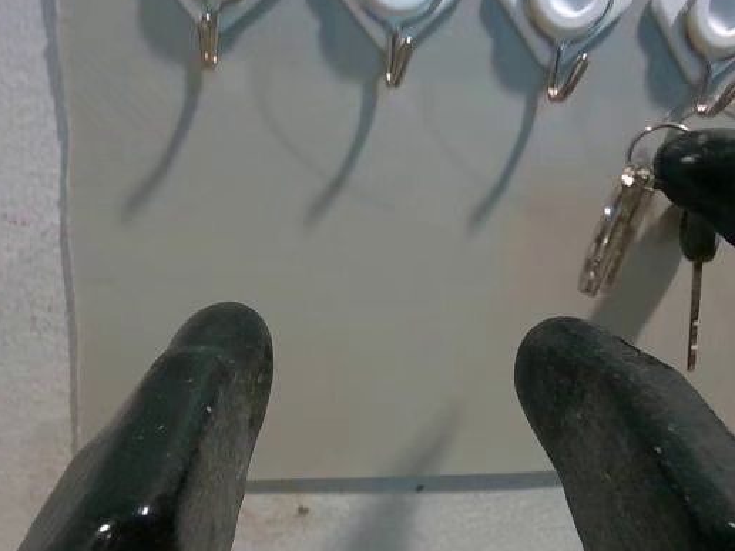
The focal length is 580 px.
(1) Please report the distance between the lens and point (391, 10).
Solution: about 20.8 cm
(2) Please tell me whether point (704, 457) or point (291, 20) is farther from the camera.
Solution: point (291, 20)
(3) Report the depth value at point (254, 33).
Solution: about 20.7 cm
